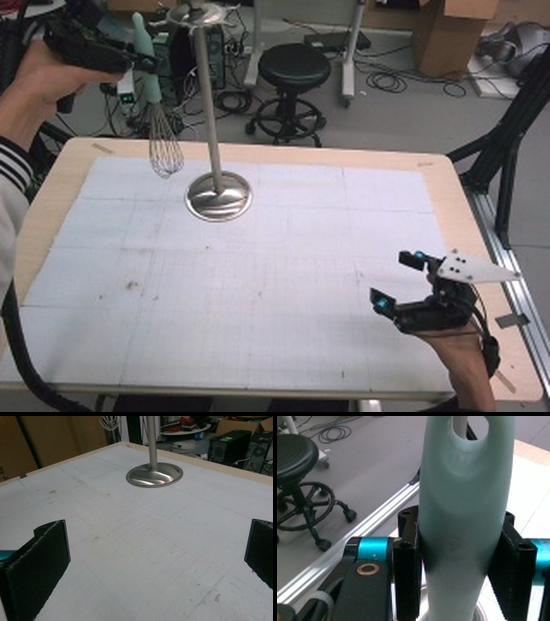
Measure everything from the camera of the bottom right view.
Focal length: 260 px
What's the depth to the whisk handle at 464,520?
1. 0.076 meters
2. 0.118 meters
1.
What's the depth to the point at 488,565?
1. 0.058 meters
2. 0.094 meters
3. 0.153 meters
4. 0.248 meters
2.
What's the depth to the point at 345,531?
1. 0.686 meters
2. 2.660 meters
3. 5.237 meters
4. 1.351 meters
4.
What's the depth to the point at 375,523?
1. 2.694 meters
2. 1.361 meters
2.
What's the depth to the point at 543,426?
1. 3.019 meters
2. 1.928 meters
2.
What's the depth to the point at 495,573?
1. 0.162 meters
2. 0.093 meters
2.
